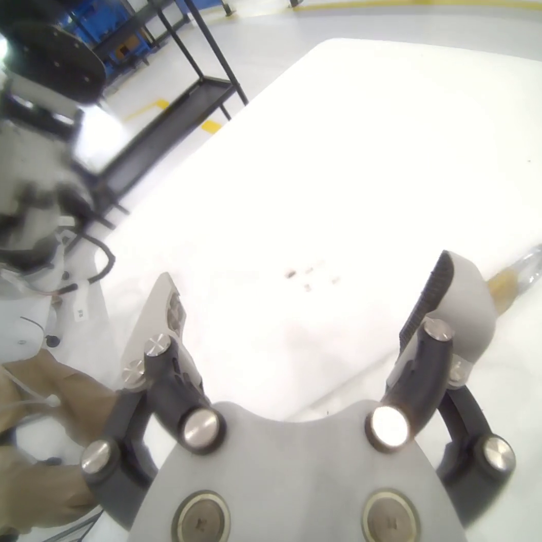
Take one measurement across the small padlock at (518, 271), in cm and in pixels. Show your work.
Physical size ≈ 2.0 cm
Endpoints: (511, 264), (531, 286)
Apparent size = √((531 - 511)² + (286 - 264)²) = 30 px
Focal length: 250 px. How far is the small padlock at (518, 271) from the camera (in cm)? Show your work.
Distance = focal length × physical size / apparent size = 250 × 2.0 / 30 = 16.7 cm
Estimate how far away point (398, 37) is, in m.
1.475
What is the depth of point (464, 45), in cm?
121.9
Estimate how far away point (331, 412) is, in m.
0.184
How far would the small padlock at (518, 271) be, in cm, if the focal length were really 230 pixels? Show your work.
Distance = focal length × physical size / apparent size = 230 × 2.0 / 30 = 15.3 cm
